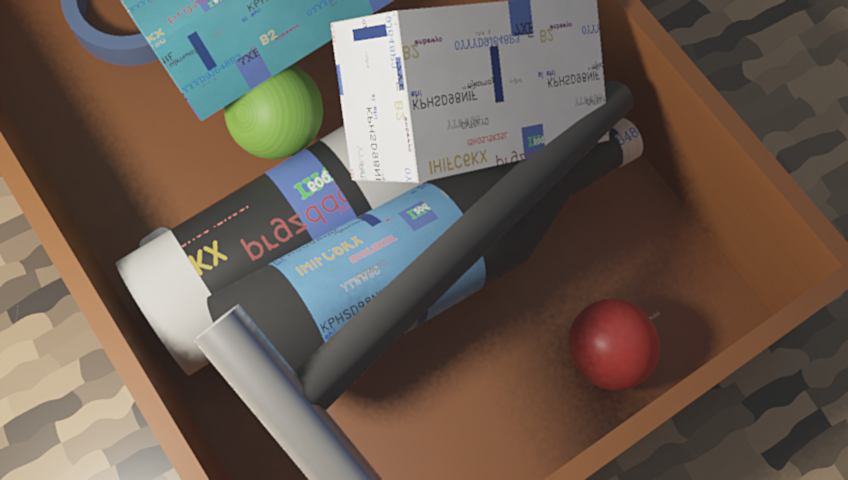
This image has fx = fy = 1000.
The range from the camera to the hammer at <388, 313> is 51.2 centimetres.
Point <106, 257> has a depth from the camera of 71.6 centimetres.
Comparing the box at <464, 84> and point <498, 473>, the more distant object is point <498, 473>.
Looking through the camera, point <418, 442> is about 67.7 centimetres away.
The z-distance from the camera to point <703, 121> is 64.6 centimetres.
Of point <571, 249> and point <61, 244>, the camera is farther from point <571, 249>.
